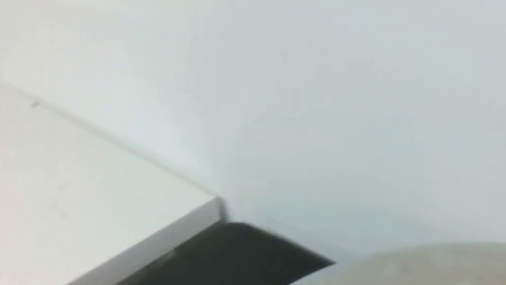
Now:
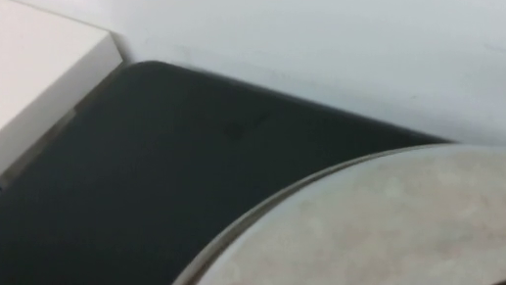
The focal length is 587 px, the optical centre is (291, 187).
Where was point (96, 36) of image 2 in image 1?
[206, 198]
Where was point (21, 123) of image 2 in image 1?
[135, 252]
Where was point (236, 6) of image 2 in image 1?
[309, 193]
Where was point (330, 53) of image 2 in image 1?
[373, 238]
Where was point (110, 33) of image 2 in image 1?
[216, 197]
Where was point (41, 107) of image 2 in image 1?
[153, 242]
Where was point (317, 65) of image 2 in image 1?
[363, 245]
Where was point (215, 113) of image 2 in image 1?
[278, 268]
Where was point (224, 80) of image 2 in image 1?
[291, 245]
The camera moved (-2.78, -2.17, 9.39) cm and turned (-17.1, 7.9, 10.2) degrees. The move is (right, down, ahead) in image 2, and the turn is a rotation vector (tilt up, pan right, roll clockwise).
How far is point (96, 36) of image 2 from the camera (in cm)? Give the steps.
In image 1: (206, 198)
Lens distortion: small
With the camera's turn undone = (206, 198) rotated by (17.1, -7.9, -10.2) degrees = (103, 41)
Parallax in x = 103 − 96 = 7 px, too small to triangulate
Depth by eye ≈ 40.4 cm
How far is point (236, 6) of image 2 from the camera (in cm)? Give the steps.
In image 1: (309, 193)
Lens distortion: small
With the camera's turn undone = (309, 193) rotated by (17.1, -7.9, -10.2) degrees = (211, 17)
Parallax in x = 211 − 236 = -25 px
Pixels from centre = 211 − 291 = -80 px
Depth = (focal length × move right − pixels from centre × move ahead) ÷ parallax = (587 × (-2.78) − (-80) × 9.39) ÷ (-25) = (-1631.86 − (-751.2)) ÷ (-25) = -880.66 ÷ (-25) = 35.2 cm
